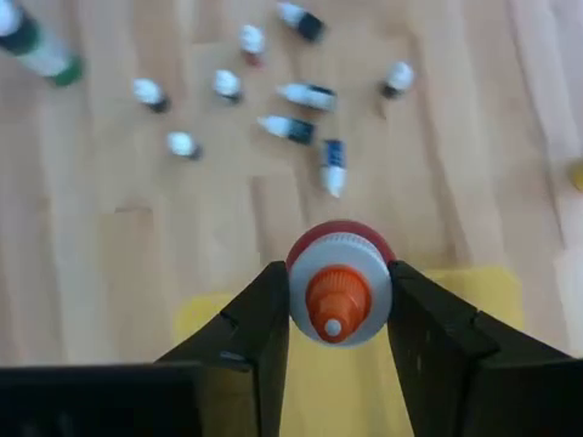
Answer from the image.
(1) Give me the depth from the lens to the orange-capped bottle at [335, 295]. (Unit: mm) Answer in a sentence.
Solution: The distance from the camera to the orange-capped bottle at [335, 295] is 90 mm.
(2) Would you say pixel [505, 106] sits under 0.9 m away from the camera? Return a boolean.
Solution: True
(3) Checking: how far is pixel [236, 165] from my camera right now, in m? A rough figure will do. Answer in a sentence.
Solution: The range from the camera to pixel [236, 165] is 0.36 m.
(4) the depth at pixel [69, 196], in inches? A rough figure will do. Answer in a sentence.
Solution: The estimated depth of pixel [69, 196] from the camera is 14 in.
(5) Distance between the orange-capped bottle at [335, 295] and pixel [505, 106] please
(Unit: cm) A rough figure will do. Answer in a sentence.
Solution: Measured point to point, the orange-capped bottle at [335, 295] and pixel [505, 106] are 35 cm apart.
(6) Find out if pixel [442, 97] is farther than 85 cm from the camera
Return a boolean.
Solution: False
